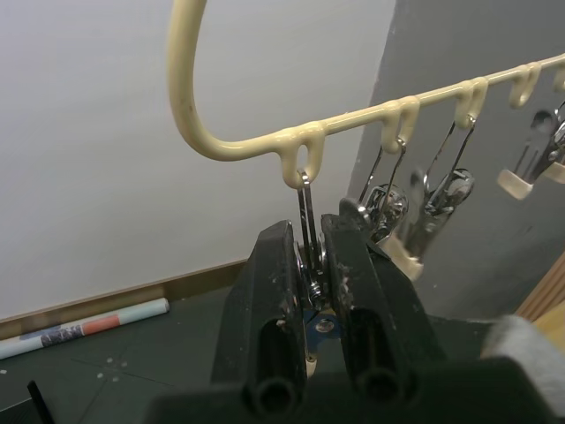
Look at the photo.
pixel (293,184) range from camera: 10.5 cm
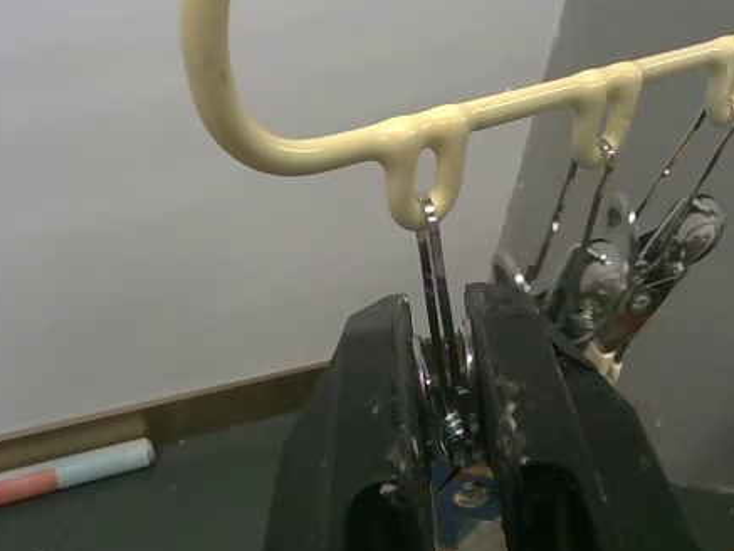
pixel (445,422) range from camera: 9.3 cm
